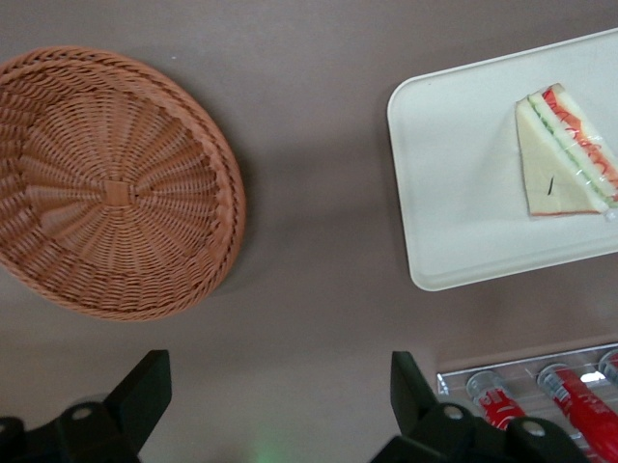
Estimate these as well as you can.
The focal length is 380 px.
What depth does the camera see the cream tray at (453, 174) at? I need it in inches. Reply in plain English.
The camera sees the cream tray at (453, 174) at a depth of 17 inches.

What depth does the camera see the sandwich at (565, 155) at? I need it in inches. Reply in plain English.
The camera sees the sandwich at (565, 155) at a depth of 15 inches.

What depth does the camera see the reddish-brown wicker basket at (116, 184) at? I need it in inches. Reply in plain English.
The camera sees the reddish-brown wicker basket at (116, 184) at a depth of 16 inches.

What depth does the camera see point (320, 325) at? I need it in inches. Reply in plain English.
The camera sees point (320, 325) at a depth of 20 inches.

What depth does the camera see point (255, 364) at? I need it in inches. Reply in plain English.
The camera sees point (255, 364) at a depth of 21 inches.

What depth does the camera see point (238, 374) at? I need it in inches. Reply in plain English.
The camera sees point (238, 374) at a depth of 22 inches.

